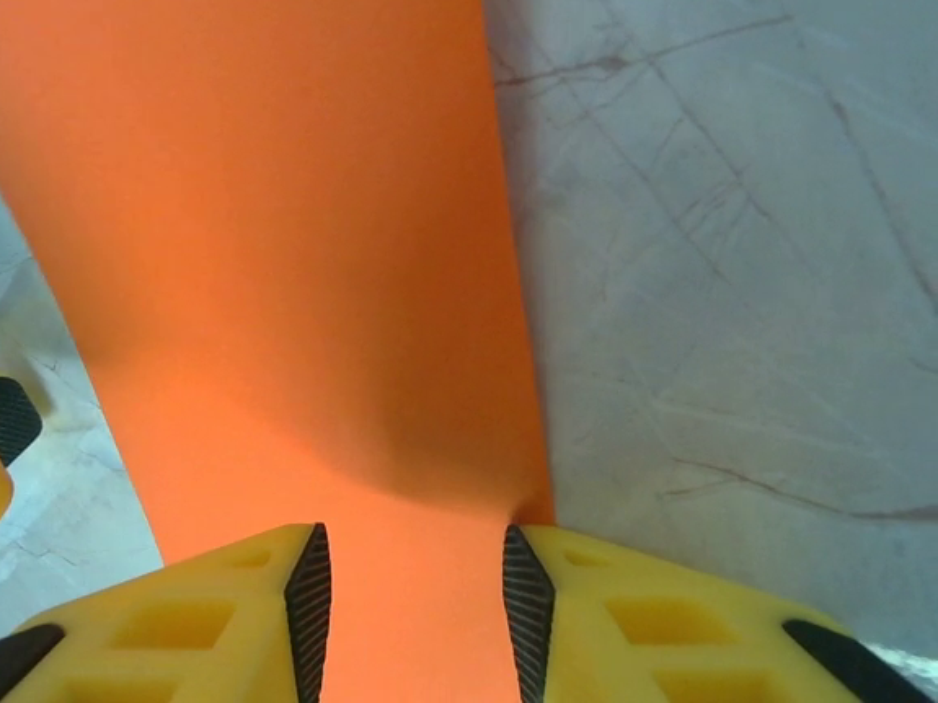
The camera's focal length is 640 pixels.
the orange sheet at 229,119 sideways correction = left 2.5 cm
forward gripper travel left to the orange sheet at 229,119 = 2.0 cm
